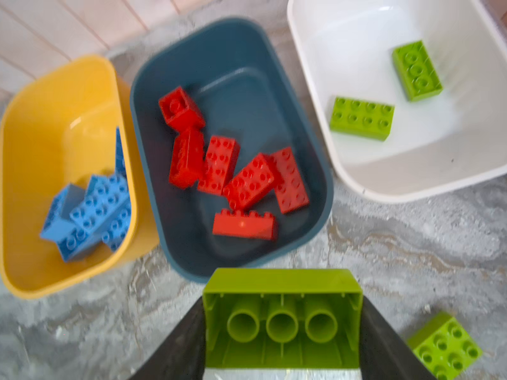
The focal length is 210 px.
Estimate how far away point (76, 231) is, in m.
0.259
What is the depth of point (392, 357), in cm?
6.1
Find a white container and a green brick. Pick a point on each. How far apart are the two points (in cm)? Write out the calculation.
White container: pixel (465, 135), depth: about 22.4 cm
Green brick: pixel (414, 66), depth: about 24.2 cm
Offset across the image: about 8.9 cm
Depth offset = 24.2 - 22.4 = 1.8 cm
Total distance = sqrt(offset across the image^2 + depth offset^2) = sqrt(8.9^2 + 1.8^2) = 9.1 cm
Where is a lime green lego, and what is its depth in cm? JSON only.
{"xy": [283, 317], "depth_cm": 9.4}
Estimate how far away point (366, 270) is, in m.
0.220
